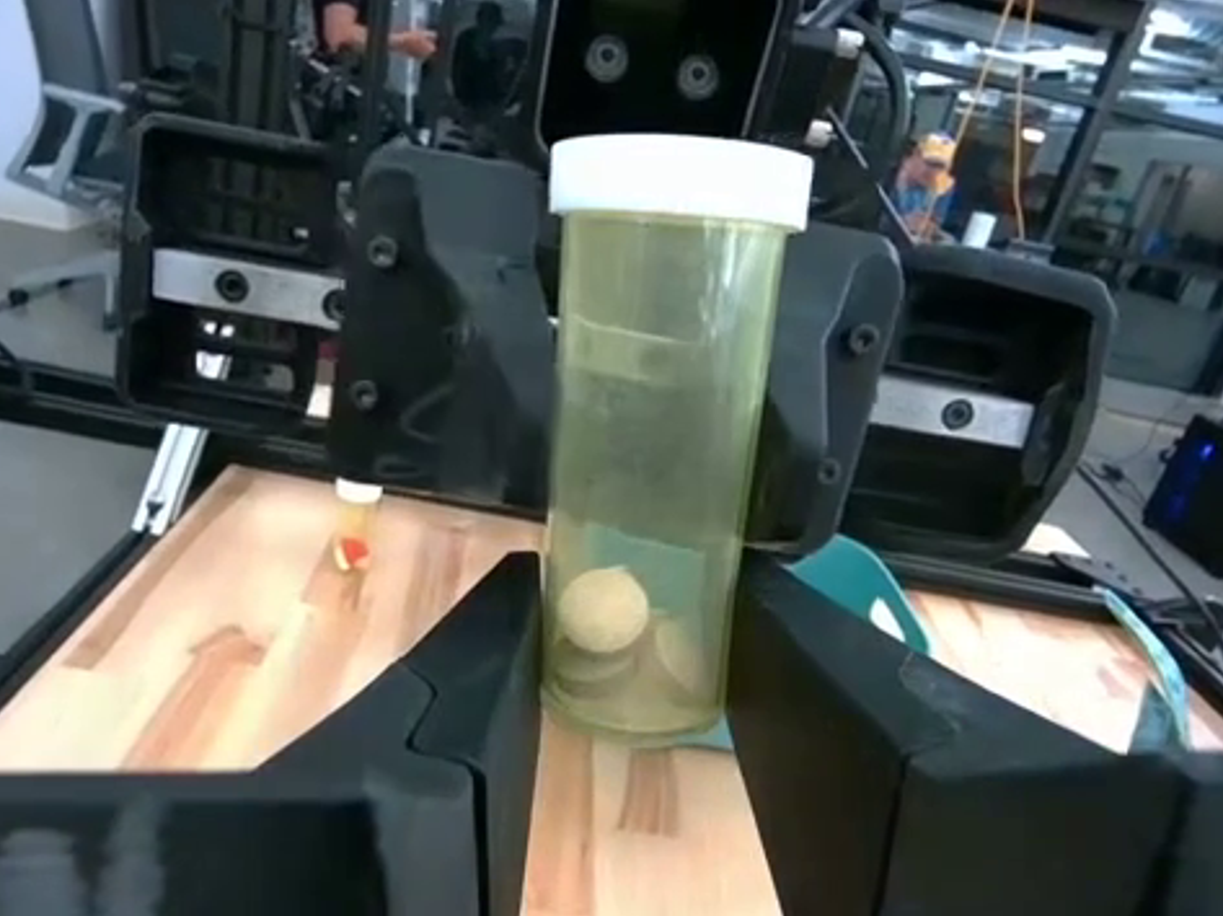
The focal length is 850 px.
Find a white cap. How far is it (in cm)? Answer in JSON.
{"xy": [676, 174], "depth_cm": 7.8}
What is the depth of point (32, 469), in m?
2.139
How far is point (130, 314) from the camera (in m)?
0.153
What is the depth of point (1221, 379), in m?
4.774
